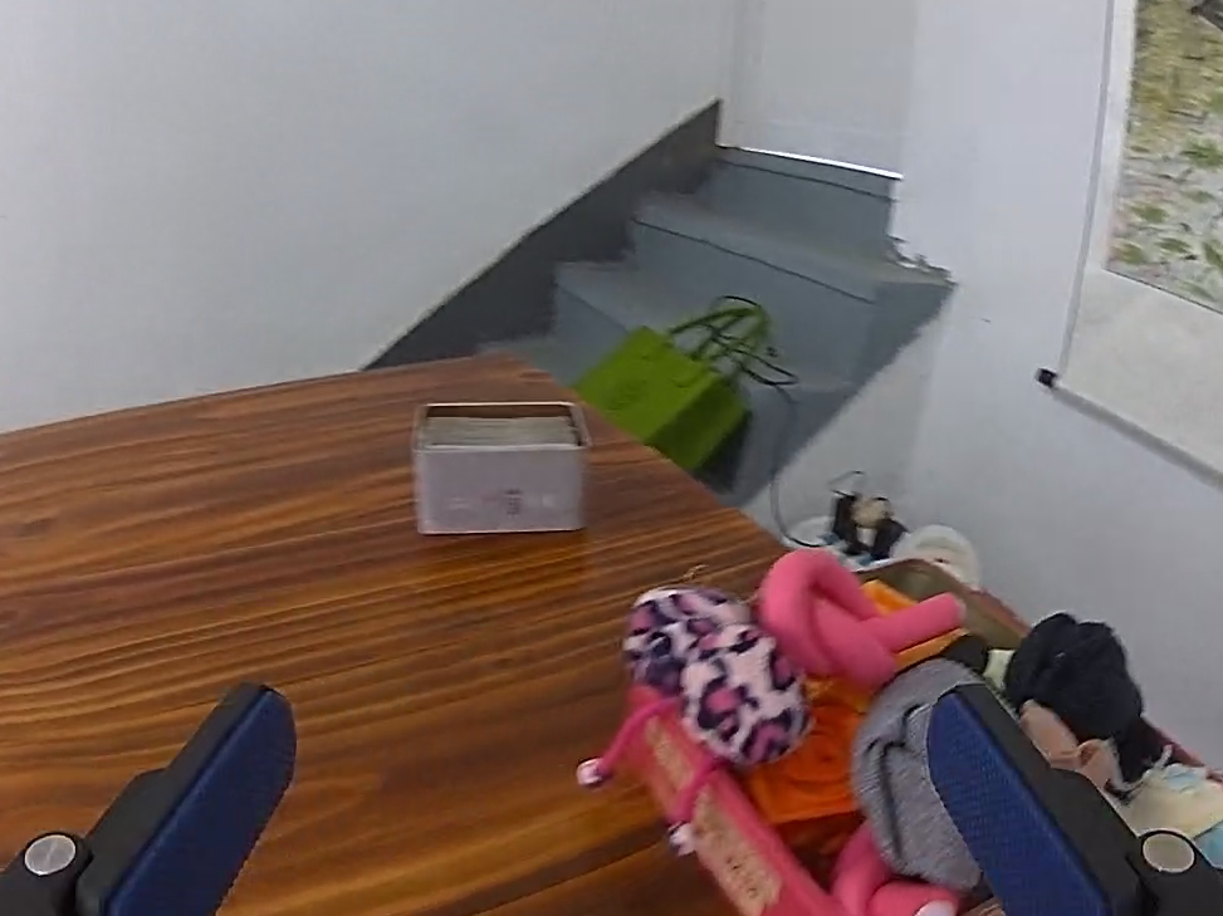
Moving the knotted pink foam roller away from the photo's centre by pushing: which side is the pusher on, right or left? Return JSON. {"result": "left"}
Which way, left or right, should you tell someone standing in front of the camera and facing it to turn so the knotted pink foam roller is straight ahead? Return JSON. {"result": "left"}
